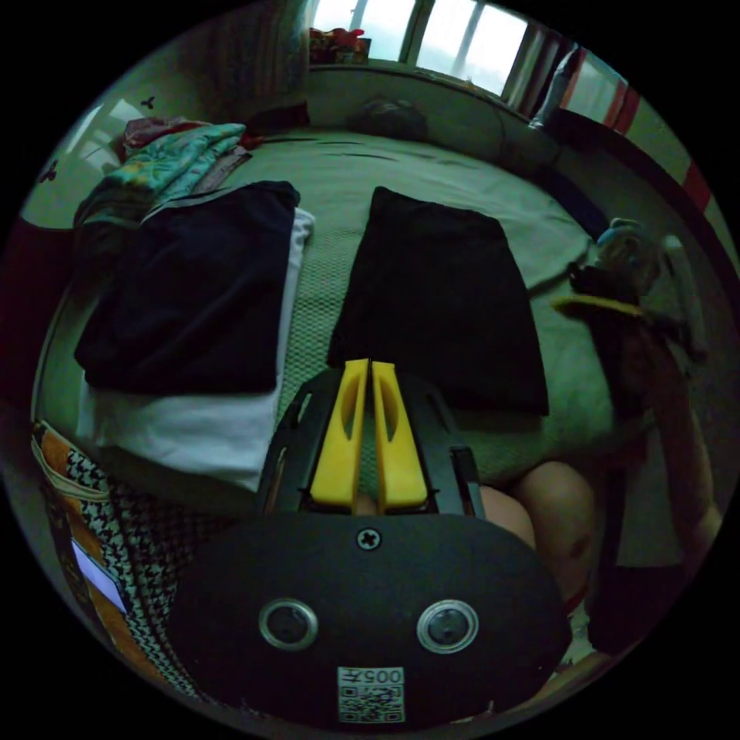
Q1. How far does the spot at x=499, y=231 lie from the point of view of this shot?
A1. 49.2 centimetres

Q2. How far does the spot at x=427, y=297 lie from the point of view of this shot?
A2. 35.6 centimetres

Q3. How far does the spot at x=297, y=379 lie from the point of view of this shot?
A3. 30.4 centimetres

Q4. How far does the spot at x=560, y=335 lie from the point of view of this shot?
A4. 40.8 centimetres

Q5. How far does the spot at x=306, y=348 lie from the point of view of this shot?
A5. 31.6 centimetres

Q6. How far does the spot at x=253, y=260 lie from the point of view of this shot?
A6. 27.4 centimetres

